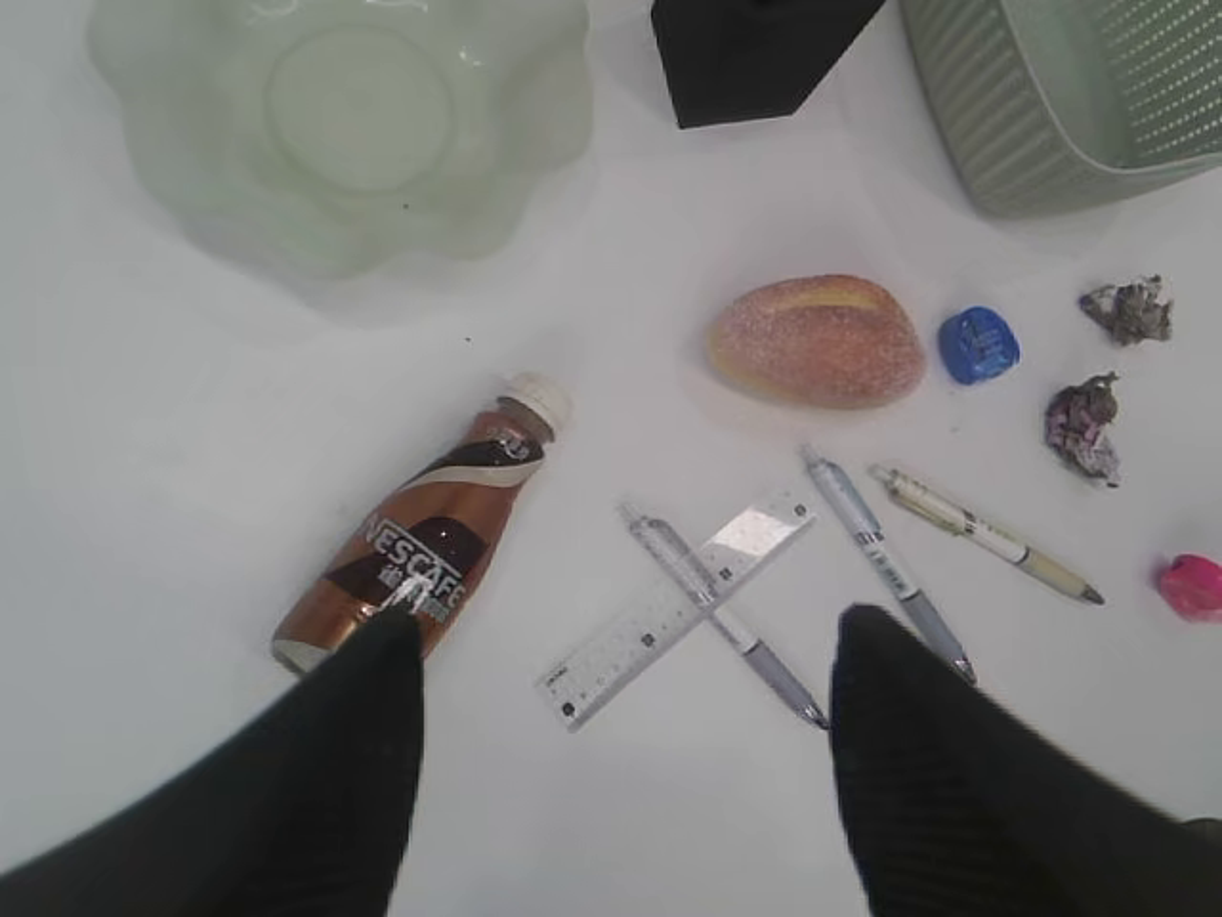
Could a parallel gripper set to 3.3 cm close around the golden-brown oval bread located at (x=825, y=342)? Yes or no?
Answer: No
